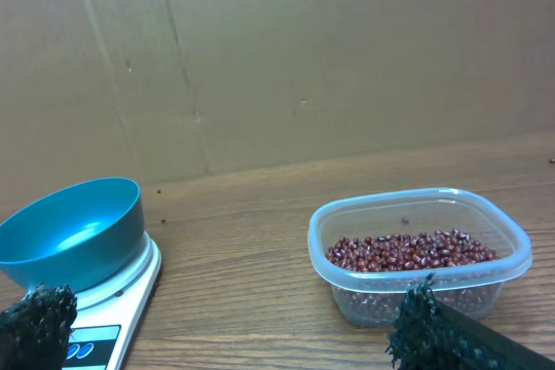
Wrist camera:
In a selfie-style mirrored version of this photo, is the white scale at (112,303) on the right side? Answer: yes
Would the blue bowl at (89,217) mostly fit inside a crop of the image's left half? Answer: yes
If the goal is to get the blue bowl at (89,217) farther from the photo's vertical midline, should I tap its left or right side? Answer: right
